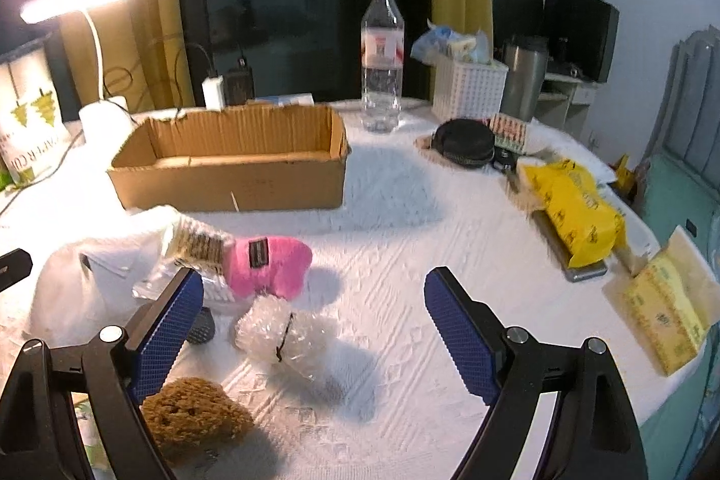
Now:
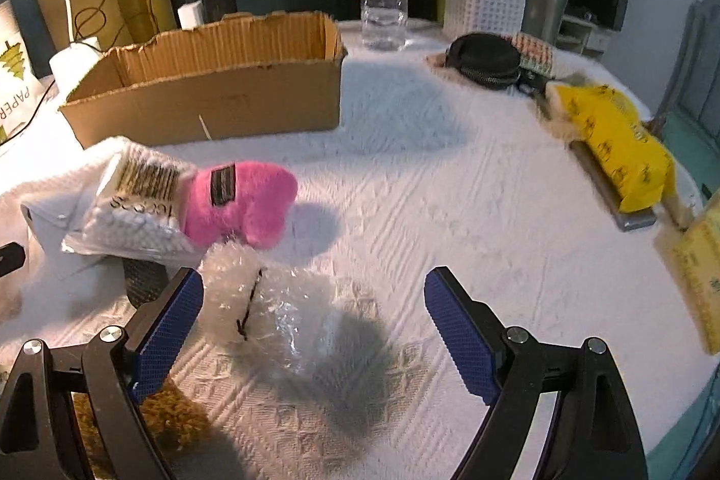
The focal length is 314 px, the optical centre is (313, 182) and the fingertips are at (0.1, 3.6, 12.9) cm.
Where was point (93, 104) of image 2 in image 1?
[139, 173]
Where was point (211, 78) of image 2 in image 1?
[243, 167]
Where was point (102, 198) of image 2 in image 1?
[166, 258]
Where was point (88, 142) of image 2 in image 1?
[130, 202]
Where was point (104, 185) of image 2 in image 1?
[166, 248]
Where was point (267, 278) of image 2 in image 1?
[297, 319]
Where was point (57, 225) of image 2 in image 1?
[118, 274]
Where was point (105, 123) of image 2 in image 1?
[148, 190]
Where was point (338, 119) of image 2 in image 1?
[341, 200]
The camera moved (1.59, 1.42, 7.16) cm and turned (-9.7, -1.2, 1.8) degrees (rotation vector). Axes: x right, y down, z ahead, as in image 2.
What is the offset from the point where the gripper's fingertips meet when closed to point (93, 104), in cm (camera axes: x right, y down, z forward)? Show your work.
Match in image 1: (139, 173)
Lens distortion: too large to triangulate
Estimated depth ~ 21.4 cm
Right of the camera ~ -18.8 cm
Down from the camera ~ -6.7 cm
Offset = (right, down, depth) - fingertips = (-18.8, -6.7, 21.4) - (0.1, 3.6, 12.9) = (-18.9, -10.3, 8.5) cm
Between the fingers? no
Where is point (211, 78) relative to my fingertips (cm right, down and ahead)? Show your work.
Match in image 1: (243, 167)
Lens distortion: too large to triangulate
Estimated depth ~ 21.0 cm
Right of the camera ~ -7.4 cm
Down from the camera ~ -7.6 cm
Offset = (right, down, depth) - fingertips = (-7.4, -7.6, 21.0) - (0.1, 3.6, 12.9) = (-7.5, -11.2, 8.1) cm
Between the fingers? no
